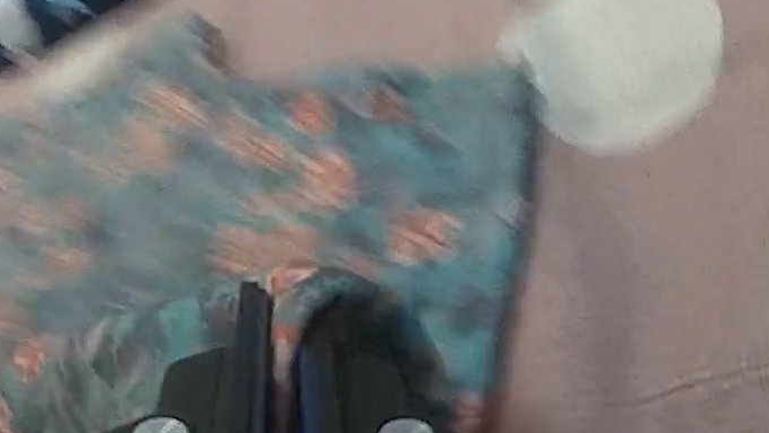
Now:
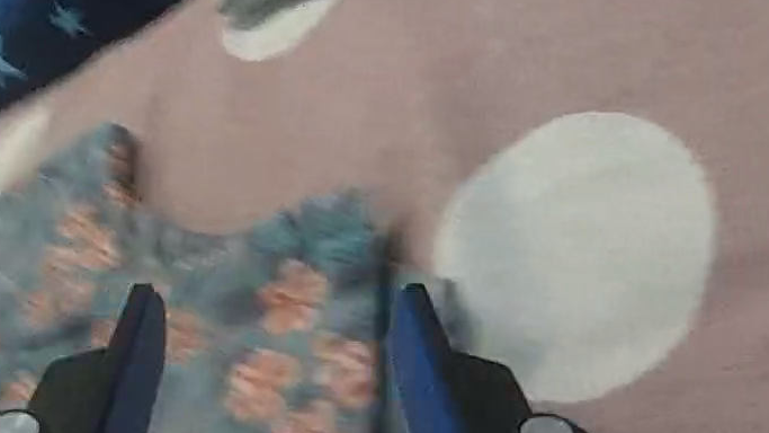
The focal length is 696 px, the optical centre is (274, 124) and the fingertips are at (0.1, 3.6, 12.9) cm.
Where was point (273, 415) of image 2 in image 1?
[379, 213]
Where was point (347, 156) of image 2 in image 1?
[420, 12]
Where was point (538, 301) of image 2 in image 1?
[586, 82]
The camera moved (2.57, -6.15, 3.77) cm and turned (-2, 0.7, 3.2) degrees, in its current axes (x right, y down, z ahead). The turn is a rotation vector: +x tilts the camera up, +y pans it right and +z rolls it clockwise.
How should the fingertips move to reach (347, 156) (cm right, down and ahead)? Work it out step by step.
Same point in image 1: (420, 12)
Lens distortion: small
Corrected for the turn = (420, 12) rotated by (2, -0.7, -3.2) degrees = (405, -21)
Disparity in y = -21 − 156 = -177 px
Pixels from centre = -21 − 124 = -145 px
Depth = (focal length × move down − pixels from centre × move ahead) ÷ disparity = (696 × (-6.15) − (-145) × 3.77) ÷ (-177) = (-4280.4 − (-546.65)) ÷ (-177) = -3733.75 ÷ (-177) = 21.1 cm
Right of the camera = (x − centre x) × depth ÷ focal length = (347 − 274) × 21.1 ÷ 696 = 2.2 cm
Down from the camera = (y − centre y) × depth ÷ focal length = (156 − 124) × 21.1 ÷ 696 = 1.0 cm
From the fingertips = (right, down, depth) − fingertips = (2.2, 1.0, 21.1) − (0.1, 3.6, 12.9) = (2.1, -2.6, 8.2) cm
Between the fingers? no
